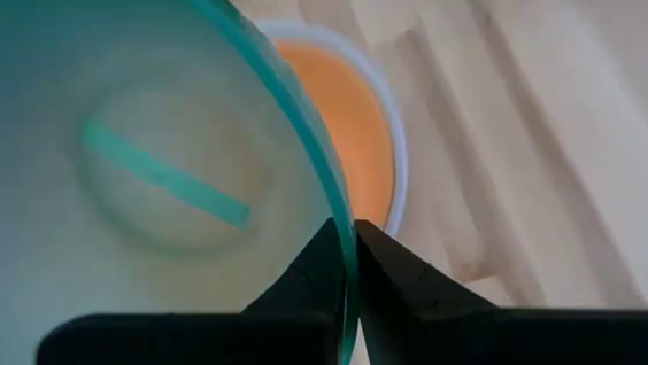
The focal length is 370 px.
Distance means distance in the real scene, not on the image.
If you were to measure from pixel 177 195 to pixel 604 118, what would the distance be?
0.25m

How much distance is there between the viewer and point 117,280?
0.14 metres

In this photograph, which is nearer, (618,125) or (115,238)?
(115,238)

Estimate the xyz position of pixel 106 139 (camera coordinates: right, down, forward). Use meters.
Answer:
(-0.082, -0.016, 0.137)

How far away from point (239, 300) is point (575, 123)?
0.739ft

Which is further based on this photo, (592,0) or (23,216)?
(592,0)

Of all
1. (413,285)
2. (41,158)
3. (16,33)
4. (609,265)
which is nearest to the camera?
(413,285)

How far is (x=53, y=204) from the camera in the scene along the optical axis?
139 millimetres

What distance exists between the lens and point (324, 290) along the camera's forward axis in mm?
65

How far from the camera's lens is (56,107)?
0.13m

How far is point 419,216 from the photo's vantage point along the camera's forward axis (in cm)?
25.4

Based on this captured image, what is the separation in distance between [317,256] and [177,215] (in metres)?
0.09

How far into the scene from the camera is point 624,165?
0.22m

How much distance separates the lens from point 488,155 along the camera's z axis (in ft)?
0.81

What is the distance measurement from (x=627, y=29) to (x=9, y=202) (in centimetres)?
33.9

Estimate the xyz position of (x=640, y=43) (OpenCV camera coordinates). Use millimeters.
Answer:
(194, -86, 231)

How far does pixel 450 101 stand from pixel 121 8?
21.6 centimetres

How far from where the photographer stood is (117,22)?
0.11 m

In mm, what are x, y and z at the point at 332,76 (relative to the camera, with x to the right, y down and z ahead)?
(5, -65, 227)

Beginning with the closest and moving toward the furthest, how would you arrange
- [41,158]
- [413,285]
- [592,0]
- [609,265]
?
[413,285]
[41,158]
[609,265]
[592,0]

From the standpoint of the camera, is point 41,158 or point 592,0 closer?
point 41,158

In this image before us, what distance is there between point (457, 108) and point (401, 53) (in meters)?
0.06

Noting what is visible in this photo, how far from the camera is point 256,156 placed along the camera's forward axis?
0.13 m
